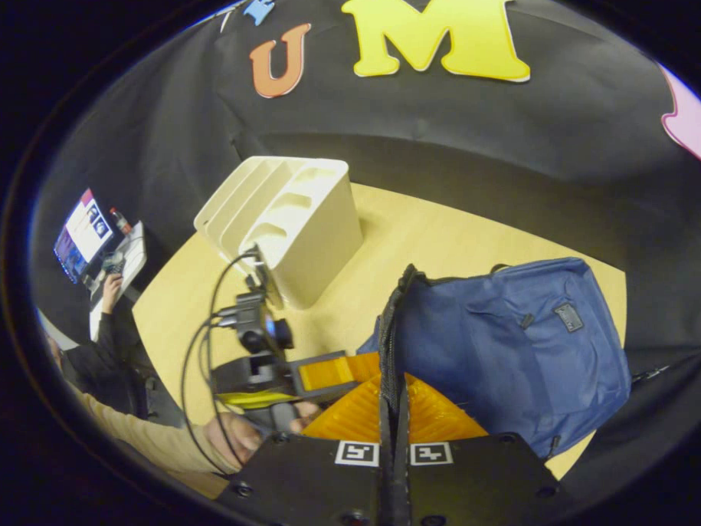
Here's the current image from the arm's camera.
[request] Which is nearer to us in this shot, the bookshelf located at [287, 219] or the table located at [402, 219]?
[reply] The bookshelf is in front.
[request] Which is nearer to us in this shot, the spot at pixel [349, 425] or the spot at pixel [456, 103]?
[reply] The spot at pixel [349, 425] is in front.
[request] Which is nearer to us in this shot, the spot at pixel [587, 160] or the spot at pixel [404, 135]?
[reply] The spot at pixel [587, 160] is in front.
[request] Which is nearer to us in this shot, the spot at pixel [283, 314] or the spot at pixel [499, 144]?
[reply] The spot at pixel [499, 144] is in front.
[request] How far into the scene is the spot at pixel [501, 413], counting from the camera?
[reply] Depth: 7.4 inches.
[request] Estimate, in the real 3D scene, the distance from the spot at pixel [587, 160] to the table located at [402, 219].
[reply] Around 15.7 inches, point to point.
